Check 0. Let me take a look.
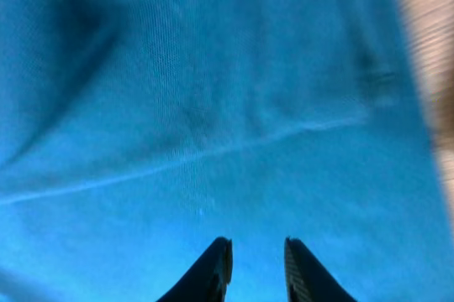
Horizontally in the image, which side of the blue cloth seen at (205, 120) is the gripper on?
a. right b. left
a.
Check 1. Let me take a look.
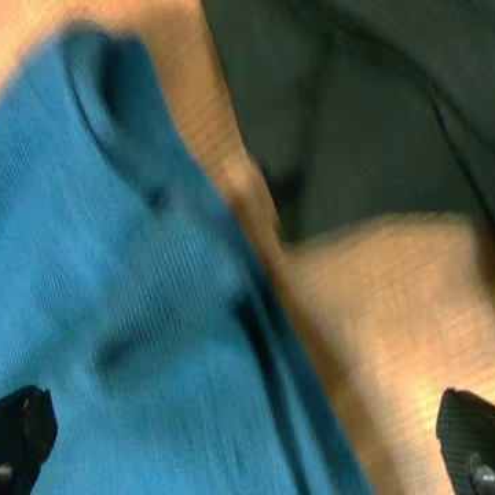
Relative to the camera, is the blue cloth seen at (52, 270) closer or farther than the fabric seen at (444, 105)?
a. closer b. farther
b.
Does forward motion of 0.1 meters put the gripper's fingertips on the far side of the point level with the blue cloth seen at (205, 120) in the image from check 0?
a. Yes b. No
a.
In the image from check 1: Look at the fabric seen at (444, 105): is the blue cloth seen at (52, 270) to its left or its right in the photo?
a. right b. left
b.
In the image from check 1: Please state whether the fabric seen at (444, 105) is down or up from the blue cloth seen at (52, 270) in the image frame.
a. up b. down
a.
